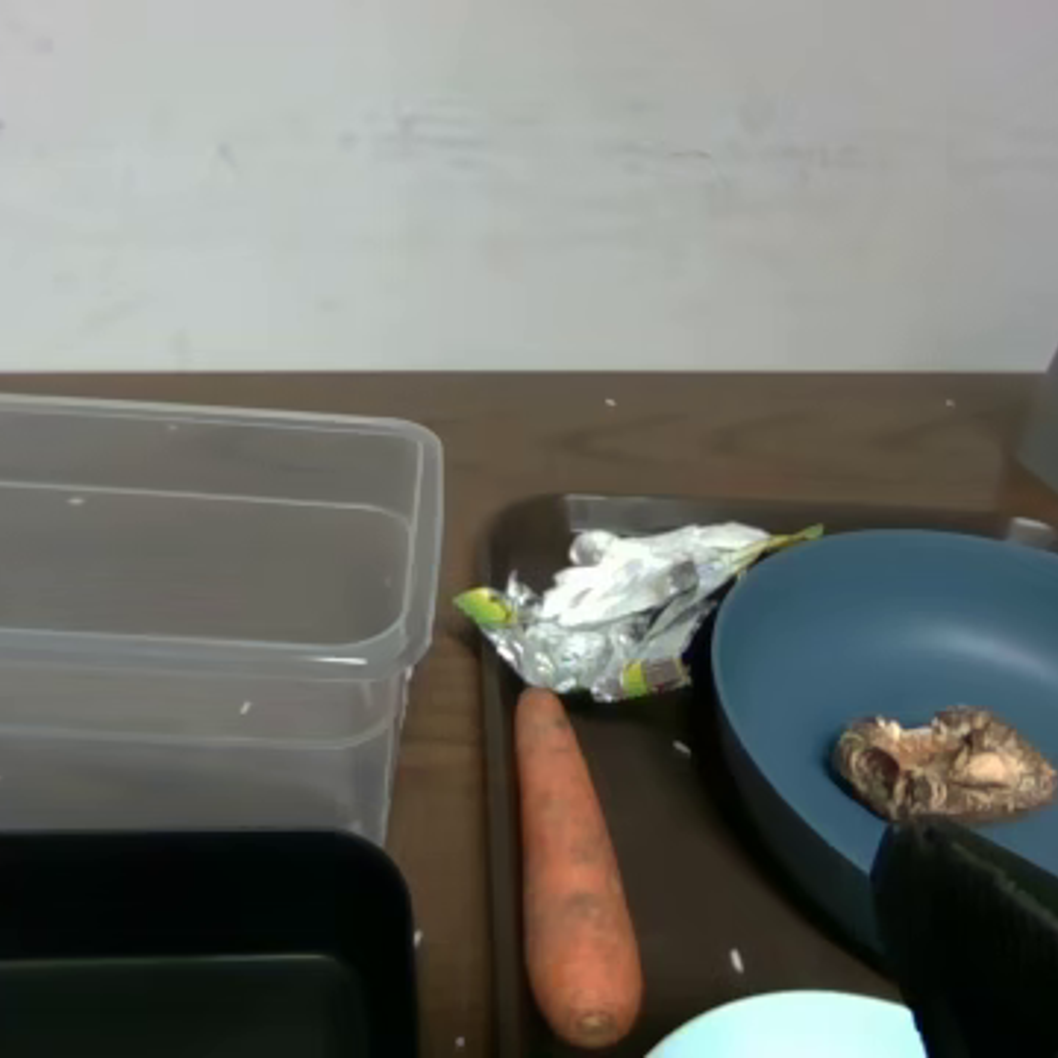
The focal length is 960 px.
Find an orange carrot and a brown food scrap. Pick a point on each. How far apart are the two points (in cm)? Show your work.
Orange carrot: at (577, 921), depth ≈ 24.7 cm
Brown food scrap: at (962, 768), depth ≈ 29.8 cm
Gap in the image plane ≈ 13.1 cm
Depth gap = 29.8 − 24.7 = 5.1 cm
Total distance = √(gap in the image plane² + depth gap²) = √(13.1² + 5.1²) = 14.1 cm
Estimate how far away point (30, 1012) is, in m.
0.246
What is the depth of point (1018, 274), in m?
0.631
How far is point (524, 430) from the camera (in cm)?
55.6
